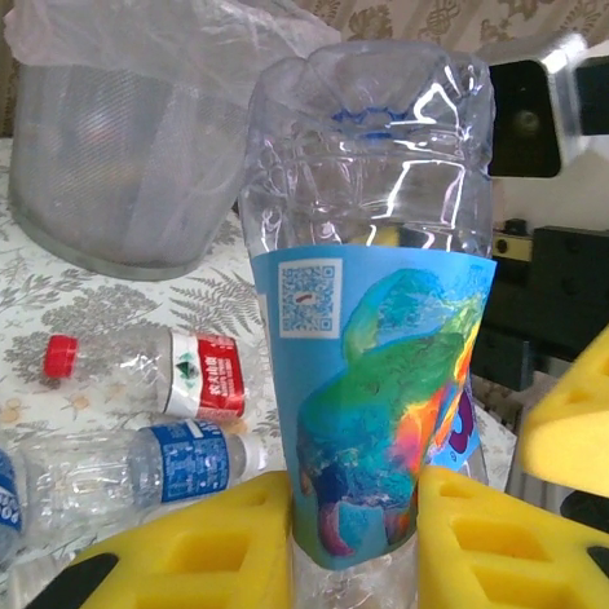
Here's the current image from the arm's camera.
Query: After a horizontal flip of the picture, which one should I tell a viewer is the leftmost, the red label located at (224, 388) or the red cap located at (60, 356)?
A. the red cap
B. the red label
Result: B. the red label
Query: Which way should a virtual pan shift the view, left or right, so that the red cap located at (60, 356) drifts toward the edge?
A. left
B. right
Result: B. right
